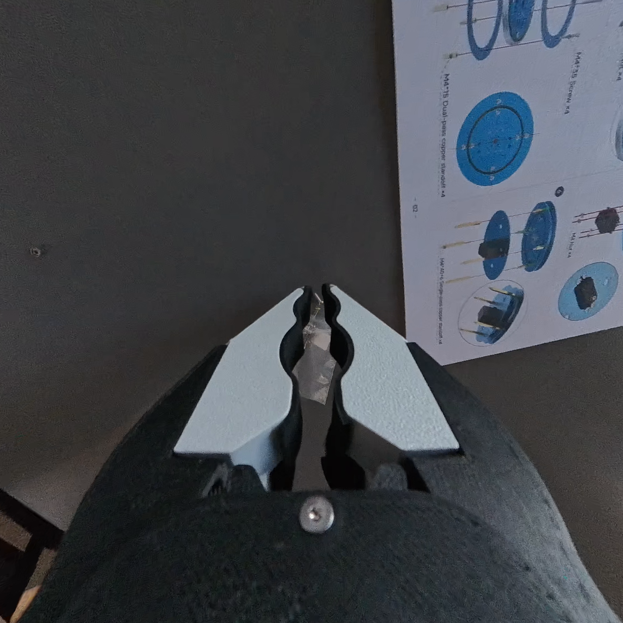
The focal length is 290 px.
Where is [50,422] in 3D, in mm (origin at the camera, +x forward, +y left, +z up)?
(177, 155, -66)

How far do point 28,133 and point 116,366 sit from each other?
0.114m

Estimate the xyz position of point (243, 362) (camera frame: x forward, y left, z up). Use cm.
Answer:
(8.9, 2.0, -1.6)

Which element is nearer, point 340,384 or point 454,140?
point 340,384

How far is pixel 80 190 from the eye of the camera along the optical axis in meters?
0.132

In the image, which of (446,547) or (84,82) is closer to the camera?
(446,547)

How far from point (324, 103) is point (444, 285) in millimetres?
113

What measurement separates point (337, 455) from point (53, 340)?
0.189 meters

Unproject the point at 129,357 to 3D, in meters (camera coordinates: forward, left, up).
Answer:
(0.166, 0.102, -0.026)

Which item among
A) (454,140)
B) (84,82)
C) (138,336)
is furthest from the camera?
(138,336)

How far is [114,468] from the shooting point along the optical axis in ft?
0.204

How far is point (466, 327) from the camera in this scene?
182 millimetres

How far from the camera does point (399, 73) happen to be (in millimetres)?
126

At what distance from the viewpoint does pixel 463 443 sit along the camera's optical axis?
6.4 cm

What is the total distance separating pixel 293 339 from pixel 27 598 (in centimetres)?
110.1

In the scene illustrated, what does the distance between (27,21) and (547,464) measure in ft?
1.370

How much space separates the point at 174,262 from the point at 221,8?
0.104 m

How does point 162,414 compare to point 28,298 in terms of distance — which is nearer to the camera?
point 162,414

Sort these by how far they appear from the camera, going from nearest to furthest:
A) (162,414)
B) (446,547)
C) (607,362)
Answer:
(446,547) < (162,414) < (607,362)

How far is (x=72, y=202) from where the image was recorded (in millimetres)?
134

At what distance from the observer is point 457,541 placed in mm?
46

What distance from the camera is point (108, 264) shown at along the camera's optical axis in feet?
0.477

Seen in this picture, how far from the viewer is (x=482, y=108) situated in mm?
134
